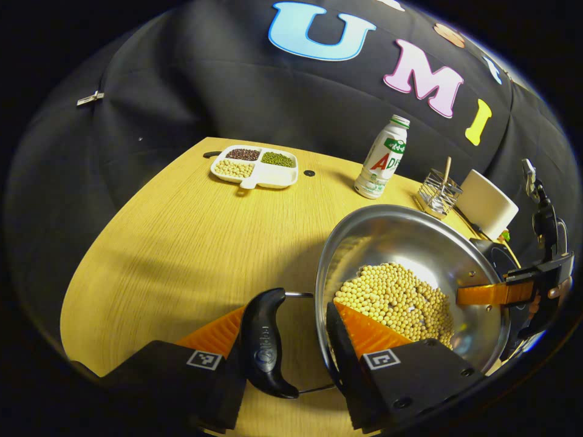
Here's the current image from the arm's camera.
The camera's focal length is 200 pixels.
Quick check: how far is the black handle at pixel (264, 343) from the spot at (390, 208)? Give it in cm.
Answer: roughly 20.0 centimeters
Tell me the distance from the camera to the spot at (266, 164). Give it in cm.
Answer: roughly 35.0 centimeters
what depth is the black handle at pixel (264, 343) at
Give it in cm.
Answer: roughly 8.0 centimeters
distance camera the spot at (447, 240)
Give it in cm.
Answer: roughly 21.1 centimeters
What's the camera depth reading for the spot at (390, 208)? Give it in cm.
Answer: roughly 20.6 centimeters
